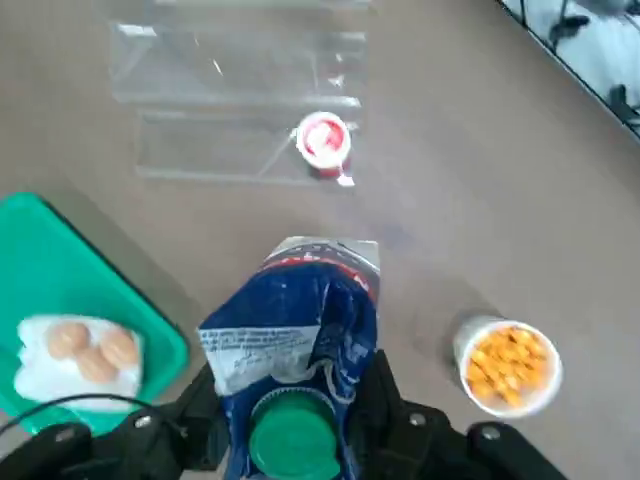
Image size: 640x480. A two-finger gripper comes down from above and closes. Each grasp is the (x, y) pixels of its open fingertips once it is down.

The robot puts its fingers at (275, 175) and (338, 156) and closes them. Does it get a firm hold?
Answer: No

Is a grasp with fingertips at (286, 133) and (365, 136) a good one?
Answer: Yes

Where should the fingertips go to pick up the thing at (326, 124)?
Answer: [[294, 155], [356, 134]]

